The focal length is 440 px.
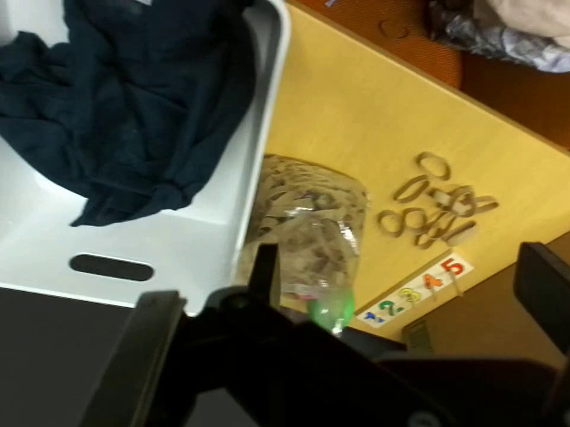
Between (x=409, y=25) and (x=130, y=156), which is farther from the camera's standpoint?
(x=409, y=25)

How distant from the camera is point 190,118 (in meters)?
0.465

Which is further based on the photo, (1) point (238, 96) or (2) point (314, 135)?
(2) point (314, 135)

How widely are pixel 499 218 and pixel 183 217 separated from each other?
0.462m

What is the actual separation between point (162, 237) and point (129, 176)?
0.137 meters

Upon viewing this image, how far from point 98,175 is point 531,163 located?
21.05 inches

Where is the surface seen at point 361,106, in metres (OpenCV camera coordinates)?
(0.093, -0.131, 0.524)

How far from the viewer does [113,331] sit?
646 millimetres

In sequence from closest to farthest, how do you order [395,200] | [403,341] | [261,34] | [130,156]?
[261,34] → [130,156] → [395,200] → [403,341]

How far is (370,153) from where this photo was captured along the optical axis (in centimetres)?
56.6

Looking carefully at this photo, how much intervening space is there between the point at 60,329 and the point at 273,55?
19.57 inches

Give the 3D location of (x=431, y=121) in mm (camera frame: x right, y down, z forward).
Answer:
(183, -115, 529)

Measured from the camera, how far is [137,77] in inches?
18.30

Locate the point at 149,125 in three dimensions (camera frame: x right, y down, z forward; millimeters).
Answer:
(-145, -96, 486)

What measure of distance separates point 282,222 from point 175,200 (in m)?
0.128

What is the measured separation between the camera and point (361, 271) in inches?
27.92

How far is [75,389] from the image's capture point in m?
0.593

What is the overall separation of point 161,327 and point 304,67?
0.446 m

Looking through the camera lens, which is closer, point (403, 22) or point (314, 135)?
point (314, 135)

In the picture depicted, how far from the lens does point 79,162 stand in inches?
19.30

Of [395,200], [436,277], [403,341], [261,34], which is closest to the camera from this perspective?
[261,34]

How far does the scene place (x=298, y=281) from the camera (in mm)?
446

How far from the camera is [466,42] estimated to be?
1.961ft
